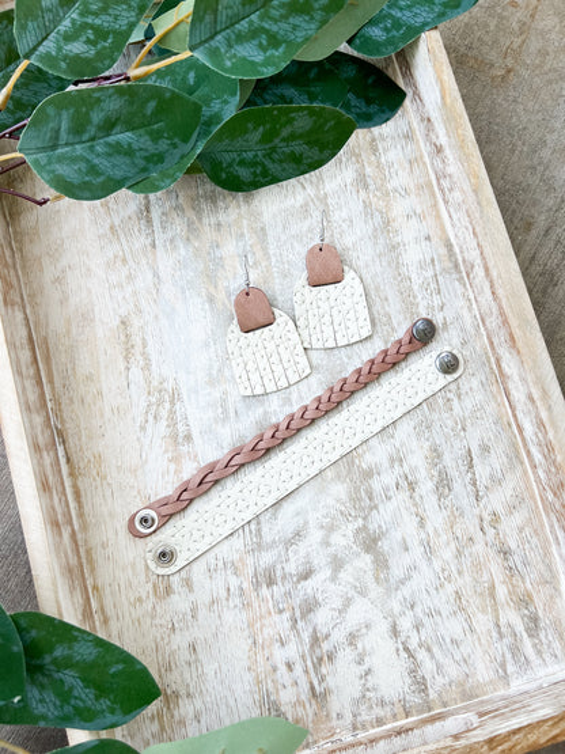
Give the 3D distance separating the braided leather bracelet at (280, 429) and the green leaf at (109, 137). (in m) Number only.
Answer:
0.202
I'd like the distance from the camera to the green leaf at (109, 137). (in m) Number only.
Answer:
0.554
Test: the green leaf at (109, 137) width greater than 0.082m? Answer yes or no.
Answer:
no
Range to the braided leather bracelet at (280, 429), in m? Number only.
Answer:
0.666
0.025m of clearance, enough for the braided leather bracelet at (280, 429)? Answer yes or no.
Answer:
yes
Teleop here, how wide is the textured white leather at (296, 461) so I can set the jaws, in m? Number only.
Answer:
0.025
